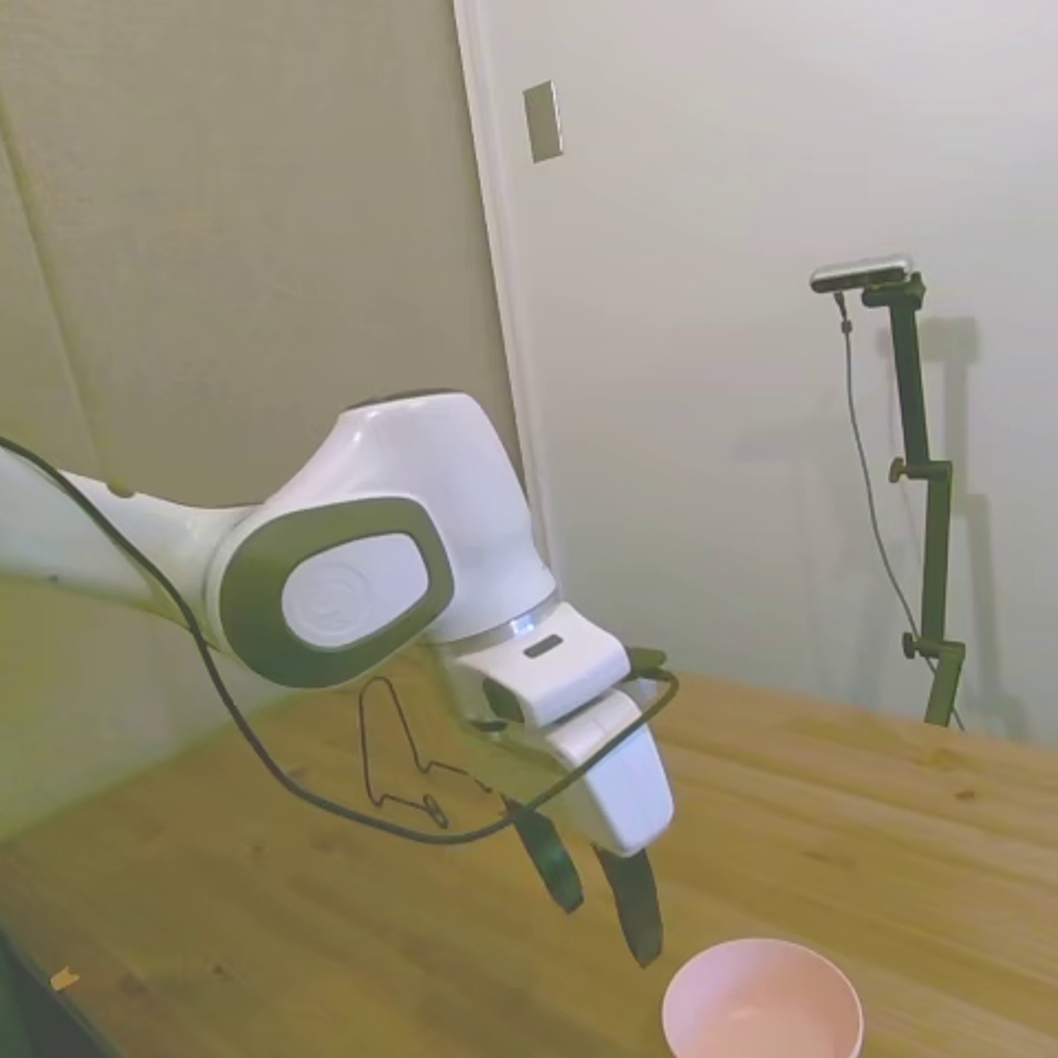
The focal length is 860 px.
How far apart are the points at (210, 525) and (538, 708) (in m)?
0.22
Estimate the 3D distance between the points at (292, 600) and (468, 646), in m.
0.10
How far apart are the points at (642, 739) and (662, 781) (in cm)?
2.4
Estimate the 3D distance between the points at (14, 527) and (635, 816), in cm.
33.9
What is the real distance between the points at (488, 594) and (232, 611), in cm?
12.6
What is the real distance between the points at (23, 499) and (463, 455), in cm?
21.9
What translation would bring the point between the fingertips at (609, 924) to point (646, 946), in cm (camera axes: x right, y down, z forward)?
2.0, -0.8, -4.5
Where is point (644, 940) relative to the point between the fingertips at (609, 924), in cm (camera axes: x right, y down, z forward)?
1.9, -1.2, -4.6
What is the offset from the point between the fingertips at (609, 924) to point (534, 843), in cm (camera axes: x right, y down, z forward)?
-4.8, -4.3, 2.1
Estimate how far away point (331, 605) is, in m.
0.40
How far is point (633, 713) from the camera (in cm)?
44.0
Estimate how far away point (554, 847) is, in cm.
56.5
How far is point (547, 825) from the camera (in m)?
0.56
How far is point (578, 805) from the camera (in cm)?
45.6
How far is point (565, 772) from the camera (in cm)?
45.4
